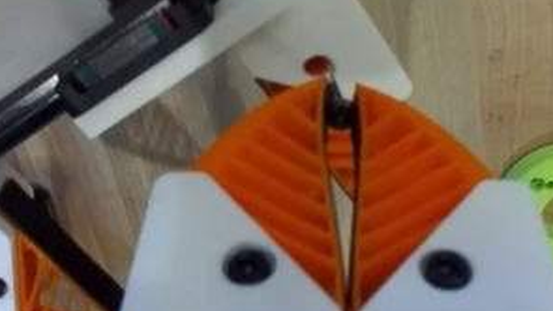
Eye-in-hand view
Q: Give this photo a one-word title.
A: Gripper
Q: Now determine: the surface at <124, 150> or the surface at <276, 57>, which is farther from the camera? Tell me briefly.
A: The surface at <124, 150> is further.
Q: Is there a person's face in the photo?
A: No, there is no face in the photo.
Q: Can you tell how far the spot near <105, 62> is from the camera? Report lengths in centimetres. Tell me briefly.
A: Its depth is about 18.9 centimetres.
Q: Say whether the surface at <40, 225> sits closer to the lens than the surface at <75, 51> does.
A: nope
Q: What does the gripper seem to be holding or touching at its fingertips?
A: A small dark object
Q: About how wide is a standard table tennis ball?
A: A standard table tennis ball is 40 mm across.
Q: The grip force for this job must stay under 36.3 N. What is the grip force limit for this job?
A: 36.3 N
